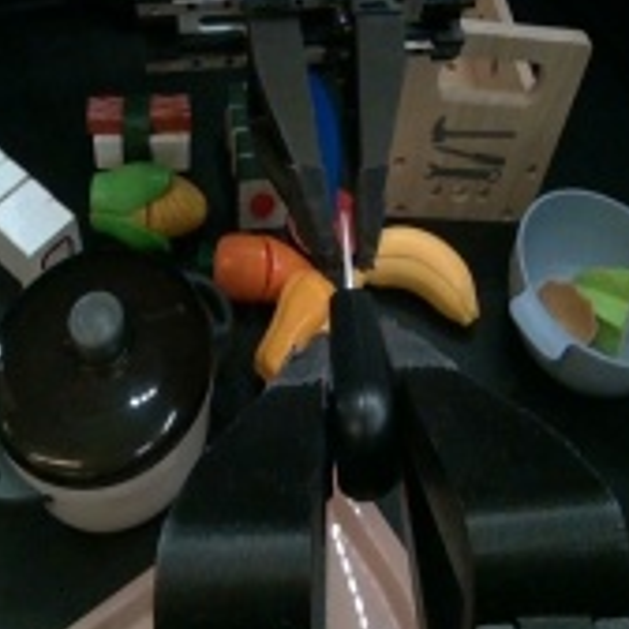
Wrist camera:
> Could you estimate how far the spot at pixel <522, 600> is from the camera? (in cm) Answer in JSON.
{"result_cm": 7.2}
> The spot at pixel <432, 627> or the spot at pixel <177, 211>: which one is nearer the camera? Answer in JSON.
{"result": "spot at pixel <432, 627>"}
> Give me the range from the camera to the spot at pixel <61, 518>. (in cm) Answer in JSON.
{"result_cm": 32.3}
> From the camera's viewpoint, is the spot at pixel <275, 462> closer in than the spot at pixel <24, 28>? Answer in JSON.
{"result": true}
